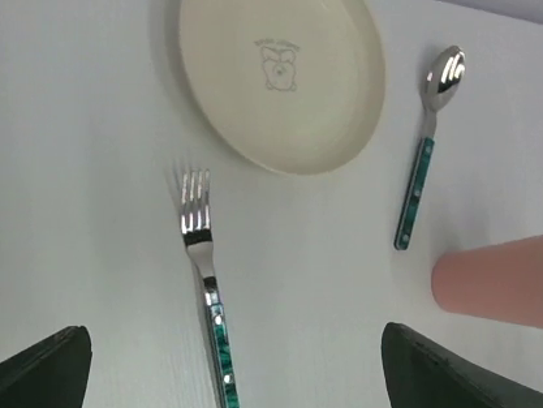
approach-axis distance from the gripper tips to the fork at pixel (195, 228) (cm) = 19
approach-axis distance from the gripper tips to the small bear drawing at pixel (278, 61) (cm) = 33
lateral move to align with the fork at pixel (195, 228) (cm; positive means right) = -3
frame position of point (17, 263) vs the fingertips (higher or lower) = higher
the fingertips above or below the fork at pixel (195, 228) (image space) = below
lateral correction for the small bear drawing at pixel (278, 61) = right
